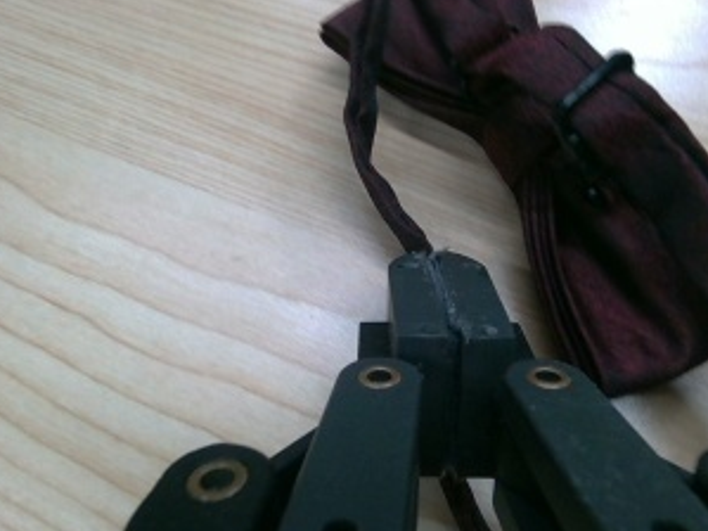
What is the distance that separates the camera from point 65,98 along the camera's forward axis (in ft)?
0.474

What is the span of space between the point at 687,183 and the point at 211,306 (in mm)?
97

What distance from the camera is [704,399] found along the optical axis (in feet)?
0.336

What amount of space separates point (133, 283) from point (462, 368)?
8.3 centimetres

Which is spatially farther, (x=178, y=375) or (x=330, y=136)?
(x=330, y=136)

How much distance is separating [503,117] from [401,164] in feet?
0.119

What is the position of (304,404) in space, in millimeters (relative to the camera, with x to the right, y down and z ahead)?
(-10, 29, 109)

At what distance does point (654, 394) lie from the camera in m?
0.090

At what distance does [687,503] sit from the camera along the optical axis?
47 mm

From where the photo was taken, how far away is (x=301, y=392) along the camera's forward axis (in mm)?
110

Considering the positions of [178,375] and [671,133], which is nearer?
[671,133]

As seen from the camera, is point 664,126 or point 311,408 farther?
point 311,408

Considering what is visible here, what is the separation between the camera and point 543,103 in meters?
0.091

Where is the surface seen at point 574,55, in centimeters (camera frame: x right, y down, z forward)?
(4.2, -4.0, 9.4)

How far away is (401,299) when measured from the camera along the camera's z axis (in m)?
0.083

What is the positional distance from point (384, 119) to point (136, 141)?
6.5 centimetres

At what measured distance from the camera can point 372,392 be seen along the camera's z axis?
0.066 meters
